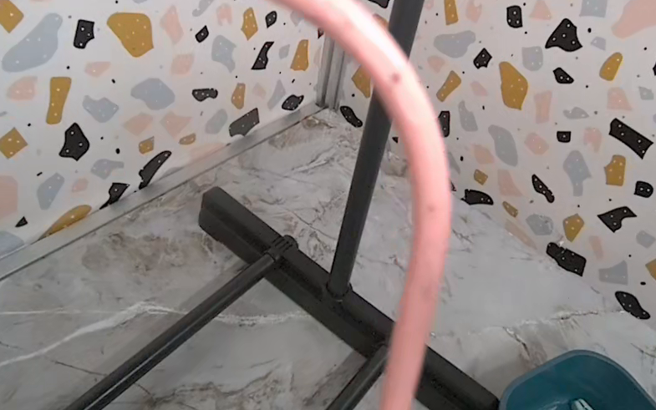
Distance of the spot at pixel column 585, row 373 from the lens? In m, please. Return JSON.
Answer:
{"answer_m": 0.549}
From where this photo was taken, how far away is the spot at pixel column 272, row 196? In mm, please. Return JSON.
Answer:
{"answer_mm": 732}
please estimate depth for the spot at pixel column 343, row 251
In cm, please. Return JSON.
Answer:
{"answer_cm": 54.7}
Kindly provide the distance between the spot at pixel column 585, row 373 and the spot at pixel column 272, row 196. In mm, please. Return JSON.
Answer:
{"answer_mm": 409}
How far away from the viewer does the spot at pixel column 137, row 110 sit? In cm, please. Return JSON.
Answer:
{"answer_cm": 66.8}
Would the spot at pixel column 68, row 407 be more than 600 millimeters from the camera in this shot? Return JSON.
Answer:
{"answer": false}
